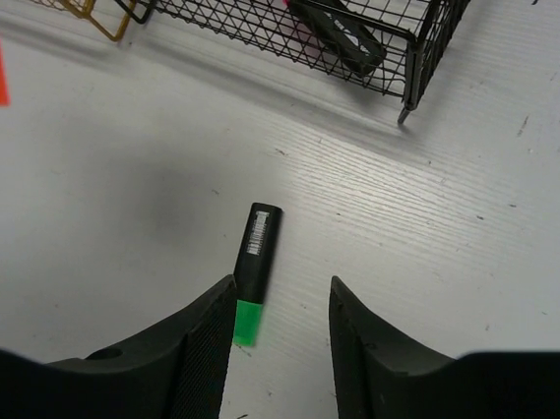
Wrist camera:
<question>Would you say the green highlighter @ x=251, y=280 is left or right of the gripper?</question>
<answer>left</answer>
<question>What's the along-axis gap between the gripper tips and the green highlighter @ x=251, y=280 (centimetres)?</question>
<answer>7.4</answer>
